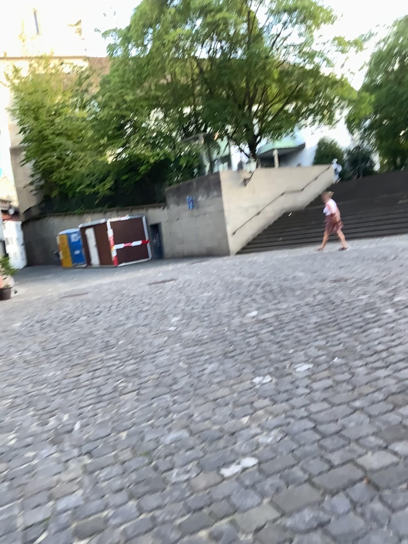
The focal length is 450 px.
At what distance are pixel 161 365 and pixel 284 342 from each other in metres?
1.17

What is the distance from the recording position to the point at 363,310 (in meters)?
4.91

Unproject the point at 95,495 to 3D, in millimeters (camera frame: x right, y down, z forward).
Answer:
(-533, 1138, 2254)

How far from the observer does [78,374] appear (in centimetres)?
429

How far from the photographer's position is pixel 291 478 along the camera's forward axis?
2.12m

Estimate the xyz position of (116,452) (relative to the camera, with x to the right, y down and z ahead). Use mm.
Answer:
(-502, 1087, 2645)

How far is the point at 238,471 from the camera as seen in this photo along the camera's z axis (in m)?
2.25

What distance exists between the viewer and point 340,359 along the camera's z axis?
3.55 meters

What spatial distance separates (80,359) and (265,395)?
2424 millimetres

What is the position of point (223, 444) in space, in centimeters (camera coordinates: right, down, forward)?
(11, 100, 255)

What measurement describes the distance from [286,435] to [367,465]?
49 cm

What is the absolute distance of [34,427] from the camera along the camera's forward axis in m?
3.21

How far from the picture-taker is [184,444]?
2.62 metres

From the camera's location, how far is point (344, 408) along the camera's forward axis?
2717mm

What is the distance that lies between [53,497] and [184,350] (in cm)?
231

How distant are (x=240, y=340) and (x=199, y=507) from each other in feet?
8.56

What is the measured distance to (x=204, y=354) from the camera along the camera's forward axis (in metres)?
4.27
